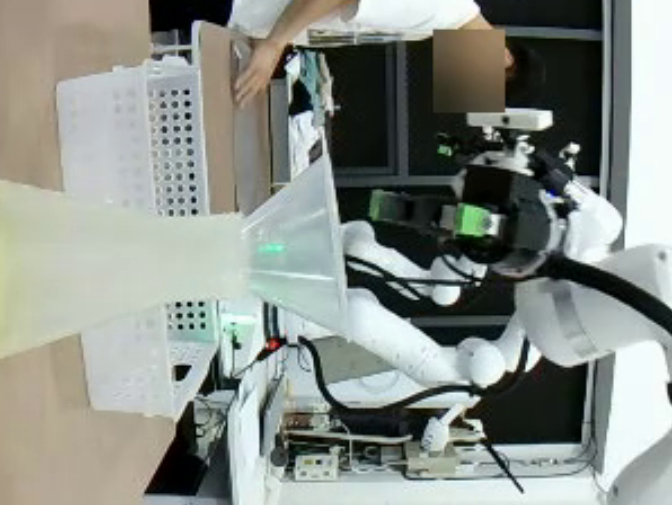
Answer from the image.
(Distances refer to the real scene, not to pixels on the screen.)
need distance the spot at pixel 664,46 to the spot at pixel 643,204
0.87 m
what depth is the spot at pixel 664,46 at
4.02 m
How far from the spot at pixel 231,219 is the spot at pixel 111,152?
0.20 m
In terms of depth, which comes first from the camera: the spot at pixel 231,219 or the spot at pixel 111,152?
The spot at pixel 231,219
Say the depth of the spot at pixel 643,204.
4.25 m
